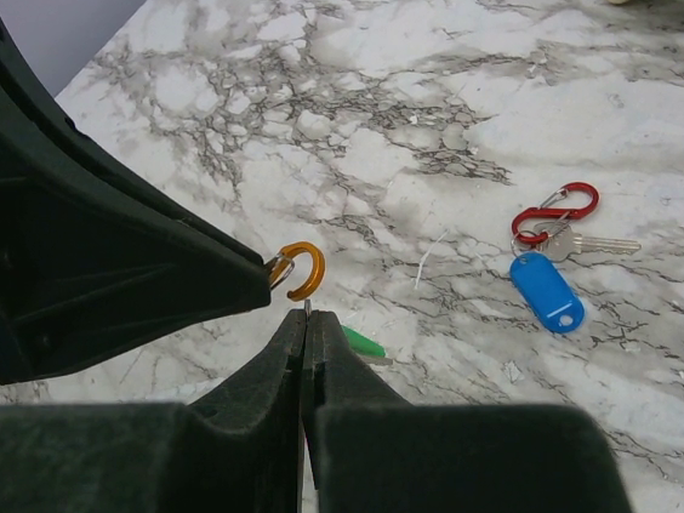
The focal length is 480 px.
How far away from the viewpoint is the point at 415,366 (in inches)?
10.38

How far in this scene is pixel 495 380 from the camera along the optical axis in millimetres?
245

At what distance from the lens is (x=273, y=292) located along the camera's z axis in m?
0.322

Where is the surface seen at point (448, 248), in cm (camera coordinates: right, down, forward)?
(6.4, -0.5, 29.0)

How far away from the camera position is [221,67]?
472 millimetres

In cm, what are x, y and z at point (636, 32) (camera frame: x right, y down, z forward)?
(19.3, -14.7, 31.5)

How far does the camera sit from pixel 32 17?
560 mm

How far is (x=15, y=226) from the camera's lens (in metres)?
0.126

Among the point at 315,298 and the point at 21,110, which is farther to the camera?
the point at 315,298

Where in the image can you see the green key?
(360, 341)

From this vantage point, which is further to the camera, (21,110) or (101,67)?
(101,67)

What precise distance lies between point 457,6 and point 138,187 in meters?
0.340

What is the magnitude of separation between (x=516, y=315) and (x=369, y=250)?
0.099 meters

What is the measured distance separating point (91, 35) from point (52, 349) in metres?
0.613

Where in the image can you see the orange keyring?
[302,268]

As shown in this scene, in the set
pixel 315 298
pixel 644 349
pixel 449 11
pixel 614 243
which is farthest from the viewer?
pixel 449 11

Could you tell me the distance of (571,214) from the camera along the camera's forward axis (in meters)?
0.267

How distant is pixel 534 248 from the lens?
0.271m

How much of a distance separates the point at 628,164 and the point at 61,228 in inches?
11.20
